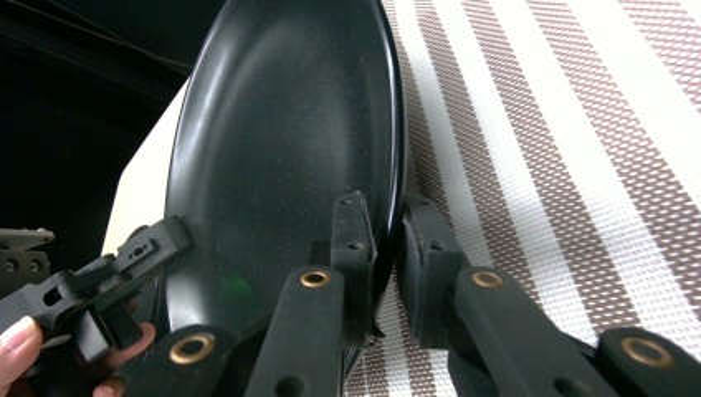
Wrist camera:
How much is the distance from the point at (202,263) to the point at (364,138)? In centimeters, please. about 14.2 cm
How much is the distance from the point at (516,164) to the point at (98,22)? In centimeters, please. about 166.6 cm
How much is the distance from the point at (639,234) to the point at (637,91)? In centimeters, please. about 4.5 cm
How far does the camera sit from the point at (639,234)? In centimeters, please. about 10.1 cm
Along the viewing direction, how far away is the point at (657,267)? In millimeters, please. about 96 mm
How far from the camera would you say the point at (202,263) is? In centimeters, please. about 21.8 cm
